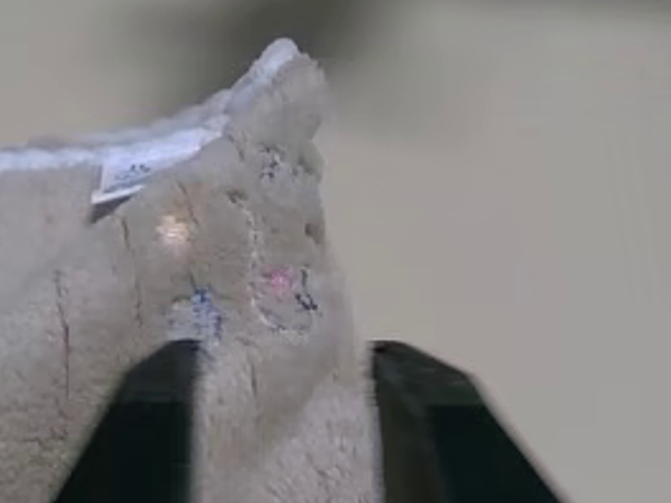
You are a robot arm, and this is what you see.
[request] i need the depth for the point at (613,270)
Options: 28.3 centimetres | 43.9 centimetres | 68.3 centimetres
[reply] 28.3 centimetres
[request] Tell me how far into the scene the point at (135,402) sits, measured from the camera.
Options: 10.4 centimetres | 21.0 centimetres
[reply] 10.4 centimetres
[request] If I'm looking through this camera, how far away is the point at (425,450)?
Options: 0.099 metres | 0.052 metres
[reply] 0.099 metres
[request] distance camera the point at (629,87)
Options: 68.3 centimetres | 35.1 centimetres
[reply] 35.1 centimetres
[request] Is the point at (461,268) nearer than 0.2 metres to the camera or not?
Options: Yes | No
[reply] No
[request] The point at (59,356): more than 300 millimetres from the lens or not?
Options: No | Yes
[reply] No
